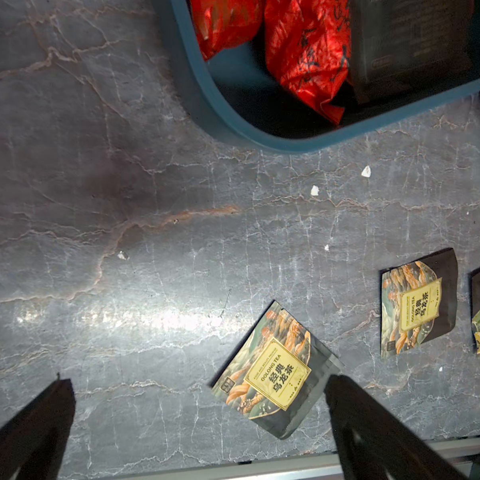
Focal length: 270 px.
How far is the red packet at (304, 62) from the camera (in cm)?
13.5
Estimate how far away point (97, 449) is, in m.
0.184
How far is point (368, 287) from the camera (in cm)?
22.9
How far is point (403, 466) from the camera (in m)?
0.062
